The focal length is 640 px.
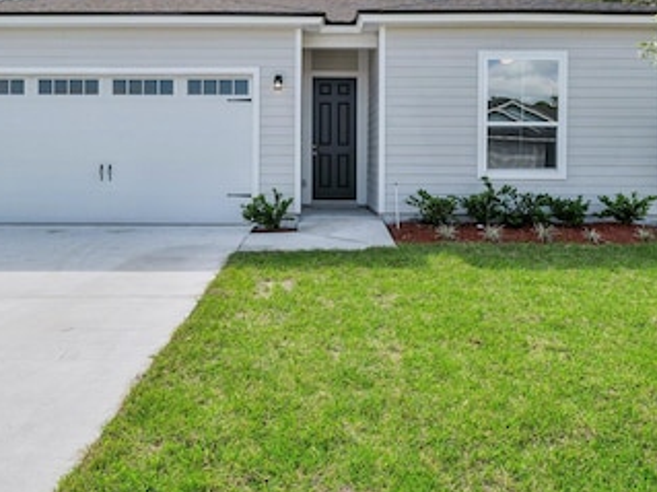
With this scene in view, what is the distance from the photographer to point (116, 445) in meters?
2.70

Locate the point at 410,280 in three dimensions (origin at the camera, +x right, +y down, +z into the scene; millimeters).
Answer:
(706, 280, 5665)

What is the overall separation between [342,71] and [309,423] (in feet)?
26.7

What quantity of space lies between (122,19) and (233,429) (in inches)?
281

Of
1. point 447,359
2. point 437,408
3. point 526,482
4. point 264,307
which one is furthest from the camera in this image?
point 264,307

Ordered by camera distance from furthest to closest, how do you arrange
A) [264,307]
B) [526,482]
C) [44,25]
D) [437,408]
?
[44,25], [264,307], [437,408], [526,482]

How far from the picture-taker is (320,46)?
30.7ft

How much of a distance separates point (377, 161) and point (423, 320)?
201 inches

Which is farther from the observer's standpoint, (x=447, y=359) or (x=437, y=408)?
(x=447, y=359)

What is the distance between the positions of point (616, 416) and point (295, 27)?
22.7ft

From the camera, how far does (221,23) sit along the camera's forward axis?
8.45m

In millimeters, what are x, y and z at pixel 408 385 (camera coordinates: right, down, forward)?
(399, 688, 3355)

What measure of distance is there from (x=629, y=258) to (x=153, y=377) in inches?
210

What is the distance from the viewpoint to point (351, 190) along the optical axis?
1063 cm

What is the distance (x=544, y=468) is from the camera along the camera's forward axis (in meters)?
2.60

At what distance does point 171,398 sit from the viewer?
3.18 m

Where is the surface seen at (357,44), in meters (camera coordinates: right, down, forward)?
(0.42, -3.01, 9.26)

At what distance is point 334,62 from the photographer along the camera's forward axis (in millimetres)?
10205

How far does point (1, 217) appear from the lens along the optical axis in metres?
9.01

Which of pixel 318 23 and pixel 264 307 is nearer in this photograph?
pixel 264 307

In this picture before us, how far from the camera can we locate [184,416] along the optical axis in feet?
9.75

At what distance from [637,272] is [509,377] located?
3.36m
